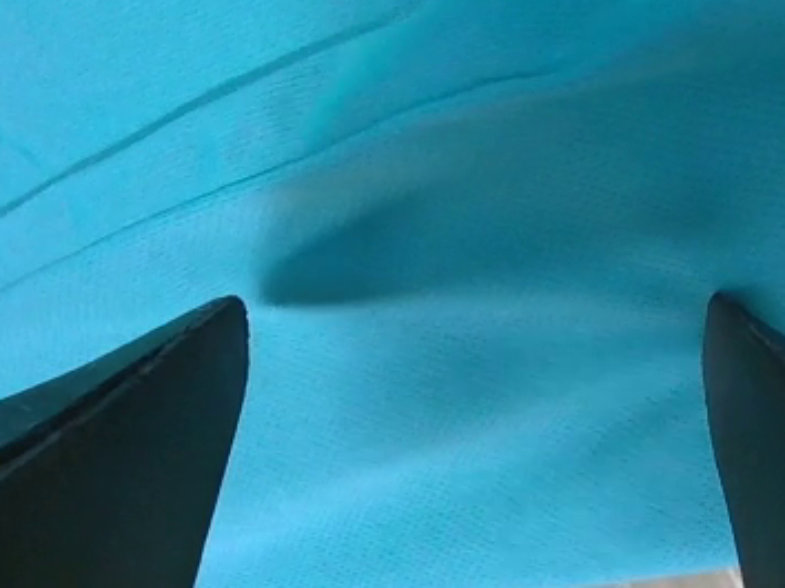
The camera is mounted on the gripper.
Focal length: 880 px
Operator: How far off is the fabric @ (469, 29) from the hand's fingertips?
A: 167 mm
B: 49 mm
C: 91 mm
Robot: B
